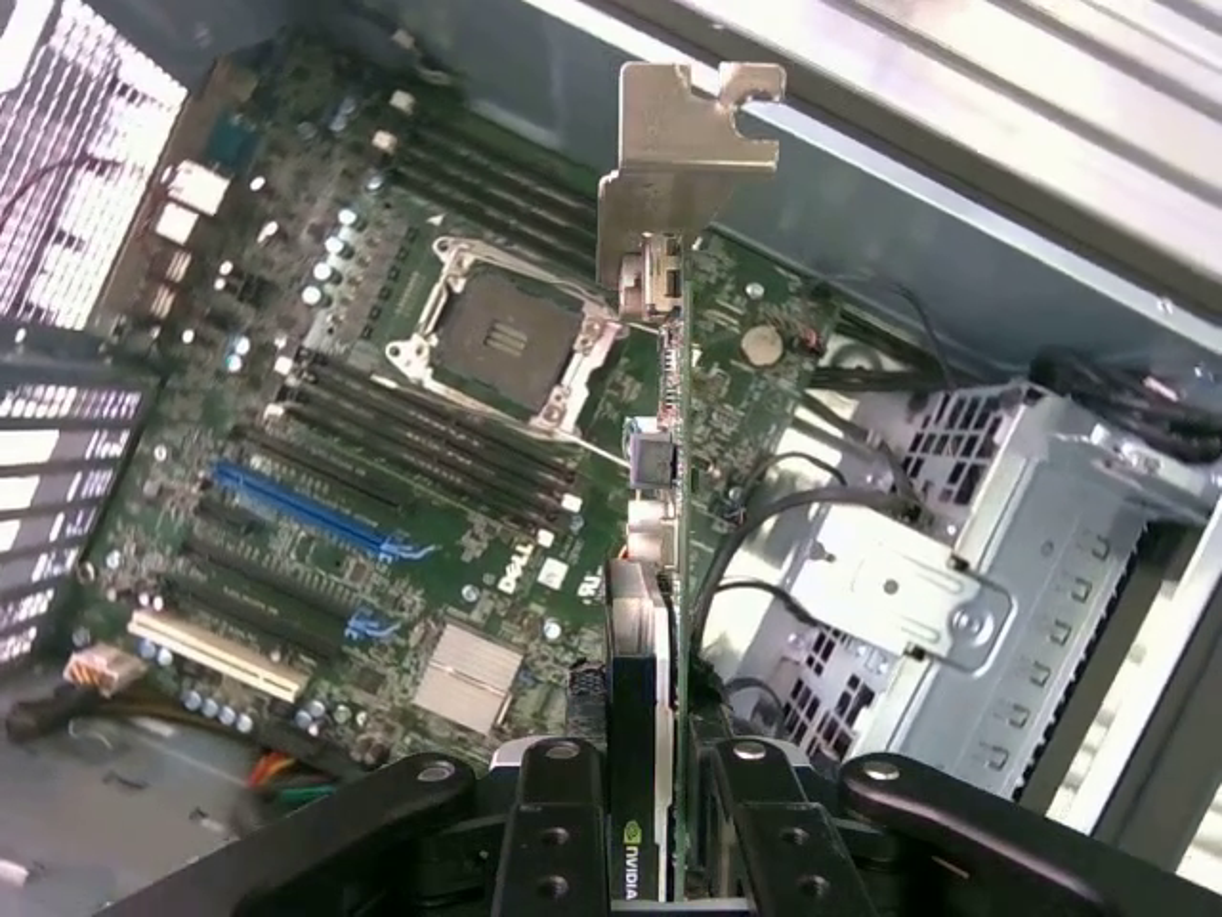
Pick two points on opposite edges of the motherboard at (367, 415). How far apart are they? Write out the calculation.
Actual size ~ 31.9 cm
Opposite edges: (299, 731), (441, 75)
Apparent size = sqrt((441 - 299)**2 + (731 - 75)**2) = 671 px
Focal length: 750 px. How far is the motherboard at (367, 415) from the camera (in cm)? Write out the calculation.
Distance = focal length * actual size / apparent size = 750 * 31.9 / 671 = 35.7 cm
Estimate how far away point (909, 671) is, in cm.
30.3
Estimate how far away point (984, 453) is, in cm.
31.0
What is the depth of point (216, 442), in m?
0.364
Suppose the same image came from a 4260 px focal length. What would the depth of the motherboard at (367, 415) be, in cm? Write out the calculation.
Distance = focal length * actual size / apparent size = 4260 * 31.9 / 671 = 202.5 cm
